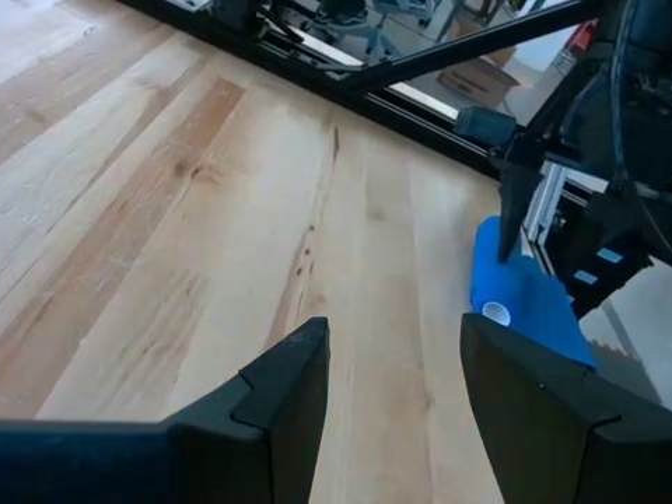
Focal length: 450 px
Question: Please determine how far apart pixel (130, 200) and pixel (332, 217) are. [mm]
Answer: ~141 millimeters

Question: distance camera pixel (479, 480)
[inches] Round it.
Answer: ~9 inches

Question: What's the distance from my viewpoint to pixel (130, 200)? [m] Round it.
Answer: ~0.27 meters

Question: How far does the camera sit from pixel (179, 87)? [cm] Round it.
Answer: ~39 centimeters

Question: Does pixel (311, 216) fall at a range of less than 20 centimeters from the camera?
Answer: no

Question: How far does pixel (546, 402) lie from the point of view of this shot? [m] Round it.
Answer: ~0.07 meters

